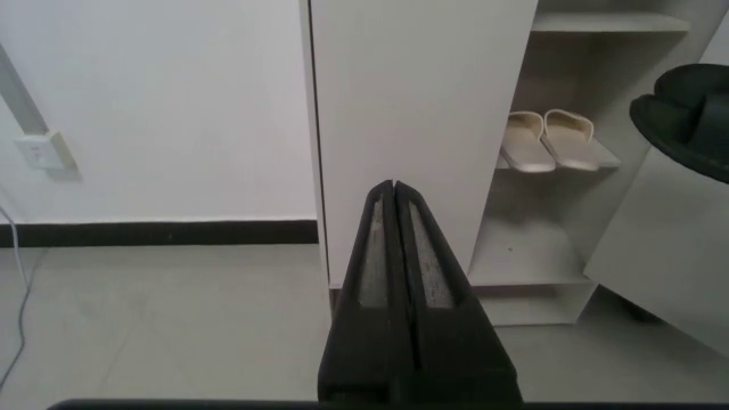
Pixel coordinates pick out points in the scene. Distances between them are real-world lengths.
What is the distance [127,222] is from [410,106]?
2.427ft

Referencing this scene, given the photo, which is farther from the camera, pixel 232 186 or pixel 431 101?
pixel 232 186

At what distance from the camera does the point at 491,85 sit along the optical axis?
42.7cm

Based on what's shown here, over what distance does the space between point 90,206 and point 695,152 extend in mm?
1011

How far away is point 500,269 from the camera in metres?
0.678

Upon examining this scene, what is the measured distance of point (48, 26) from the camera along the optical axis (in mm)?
614

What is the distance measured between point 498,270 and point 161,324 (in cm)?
65.5

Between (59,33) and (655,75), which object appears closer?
(655,75)

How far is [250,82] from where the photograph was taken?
677 millimetres

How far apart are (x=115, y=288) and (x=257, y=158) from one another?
41.8cm

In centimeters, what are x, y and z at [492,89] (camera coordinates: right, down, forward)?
(14.9, -13.8, 42.9)

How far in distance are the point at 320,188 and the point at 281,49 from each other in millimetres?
308

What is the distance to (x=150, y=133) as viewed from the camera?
2.398ft

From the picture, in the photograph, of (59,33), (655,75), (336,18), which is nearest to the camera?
(336,18)

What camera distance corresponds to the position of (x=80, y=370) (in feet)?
2.193

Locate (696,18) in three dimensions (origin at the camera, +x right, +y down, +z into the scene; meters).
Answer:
(0.400, -0.229, 0.449)

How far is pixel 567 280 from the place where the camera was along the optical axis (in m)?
0.657

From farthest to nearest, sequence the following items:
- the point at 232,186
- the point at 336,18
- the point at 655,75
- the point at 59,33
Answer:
the point at 232,186 → the point at 59,33 → the point at 655,75 → the point at 336,18

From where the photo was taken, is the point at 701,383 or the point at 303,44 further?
the point at 701,383

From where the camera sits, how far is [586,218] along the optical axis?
0.669m

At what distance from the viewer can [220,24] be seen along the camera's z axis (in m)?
0.619

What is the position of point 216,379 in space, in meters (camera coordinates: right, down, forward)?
(-0.253, 0.296, 0.652)

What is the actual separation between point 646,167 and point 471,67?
303 millimetres
